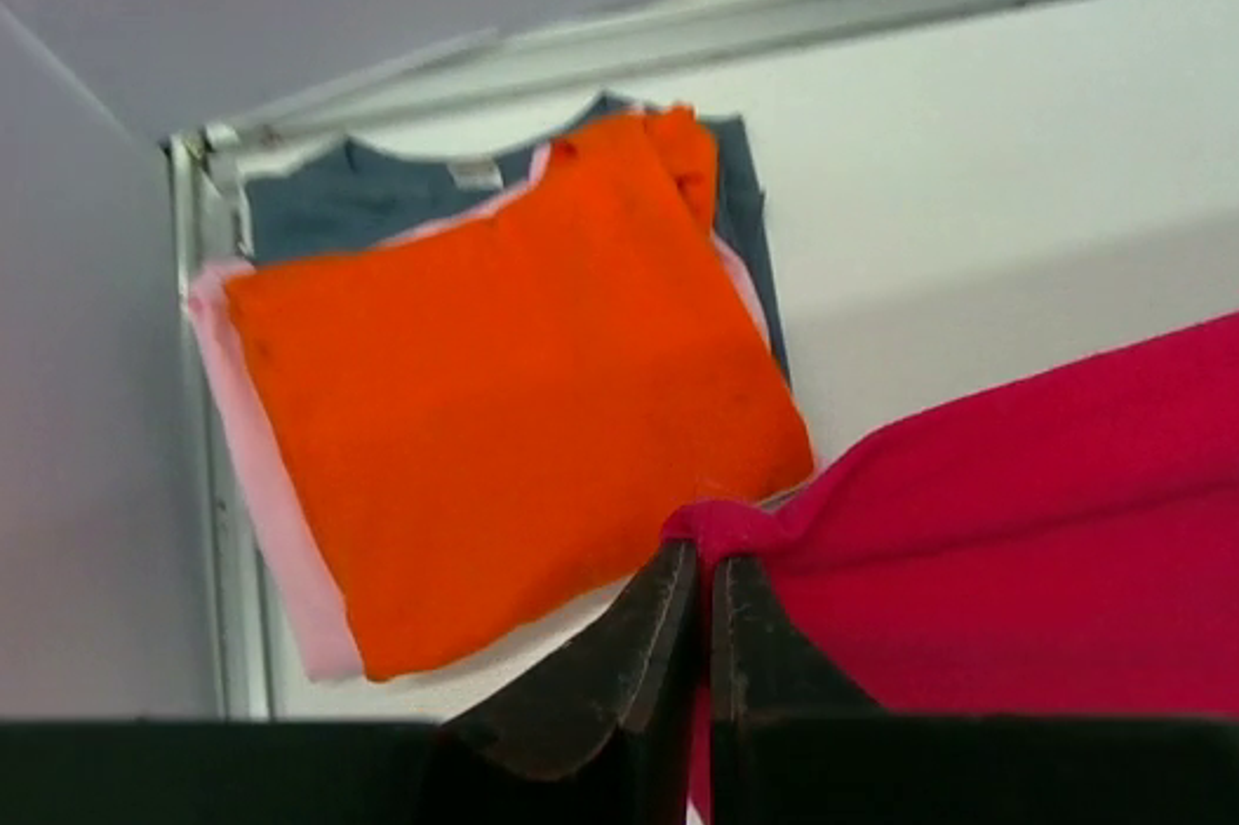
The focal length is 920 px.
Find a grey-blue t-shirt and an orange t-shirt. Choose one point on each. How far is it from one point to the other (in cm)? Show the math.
Grey-blue t-shirt: at (353, 200), depth ~ 49.6 cm
Orange t-shirt: at (518, 396), depth ~ 41.5 cm
Offset across the image ~ 15.7 cm
Depth offset = 49.6 - 41.5 = 8.1 cm
Straight-line distance = sqrt(offset across the image**2 + depth offset**2) = sqrt(15.7**2 + 8.1**2) = 17.7 cm
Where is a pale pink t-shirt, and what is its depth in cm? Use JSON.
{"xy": [255, 492], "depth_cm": 42.0}
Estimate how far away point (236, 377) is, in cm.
41.8
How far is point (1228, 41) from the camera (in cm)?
54.2
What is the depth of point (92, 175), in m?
0.49
